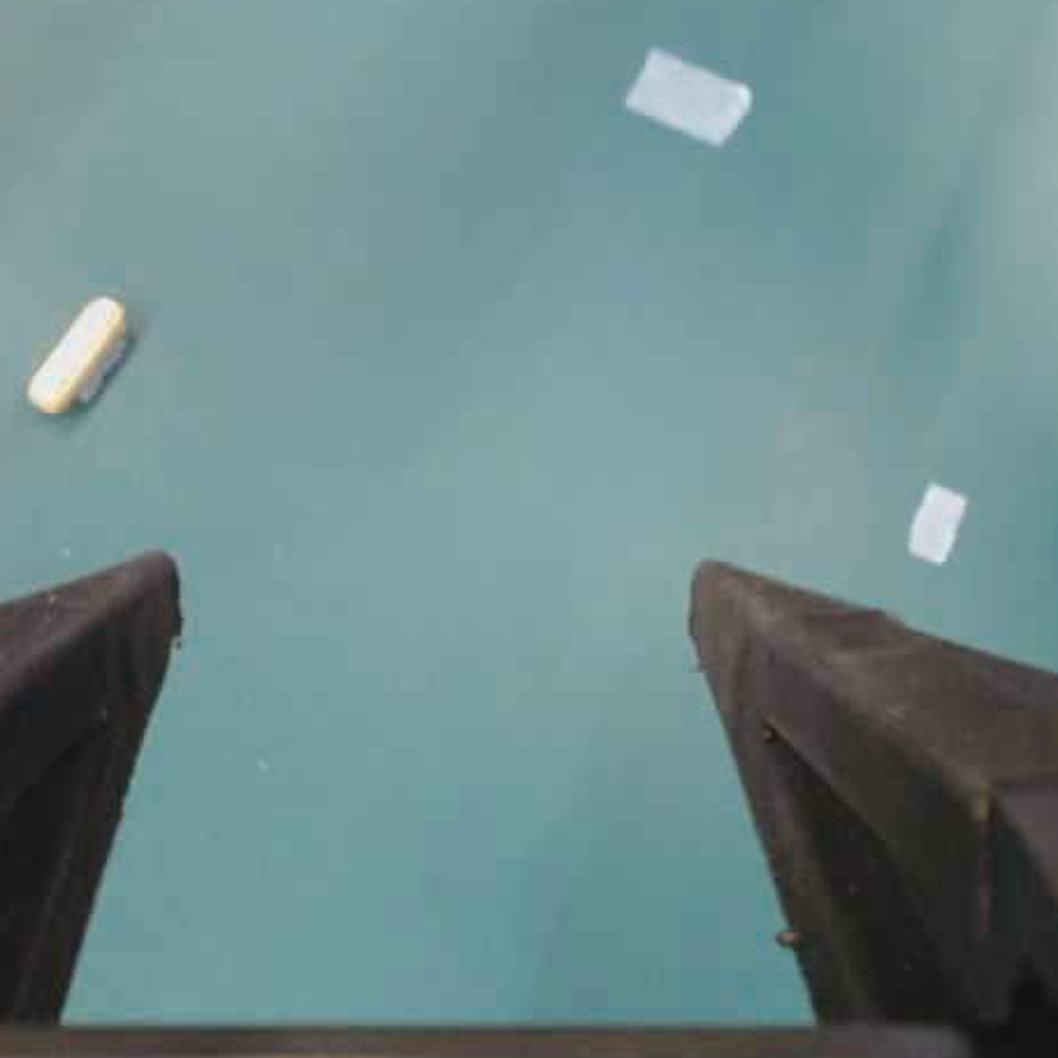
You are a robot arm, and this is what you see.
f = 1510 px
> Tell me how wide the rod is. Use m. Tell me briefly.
Around 0.013 m, I'd say.
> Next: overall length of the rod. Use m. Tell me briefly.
0.027 m or so.
